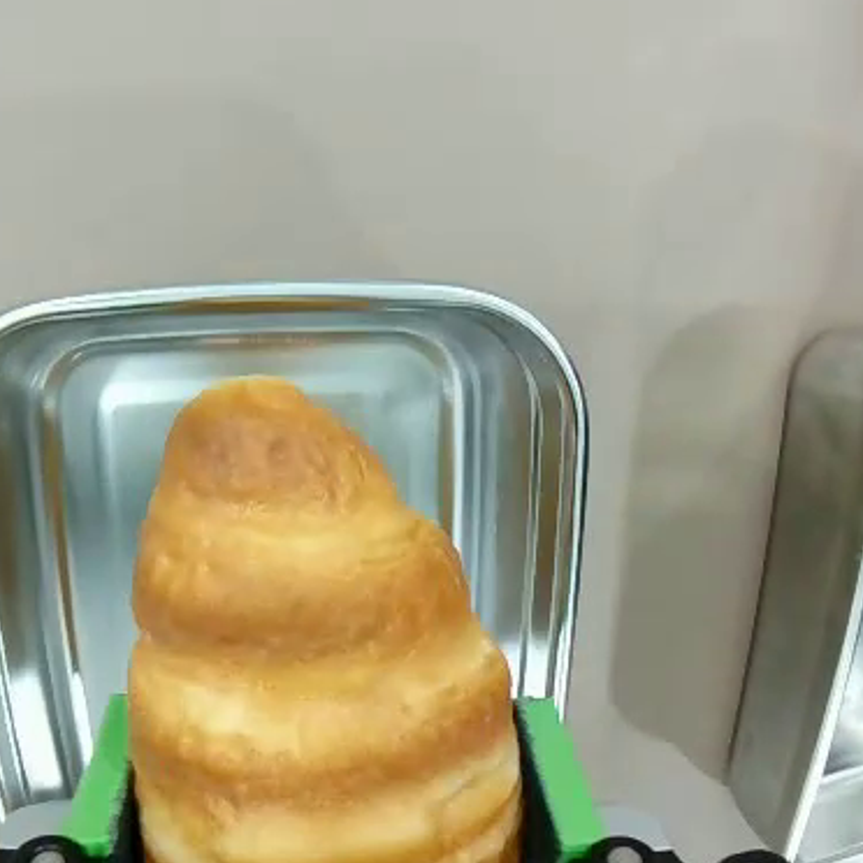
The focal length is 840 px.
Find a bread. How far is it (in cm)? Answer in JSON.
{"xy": [323, 743], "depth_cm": 9.9}
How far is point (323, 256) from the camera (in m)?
0.199
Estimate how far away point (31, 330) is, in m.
0.149
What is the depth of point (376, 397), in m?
0.205
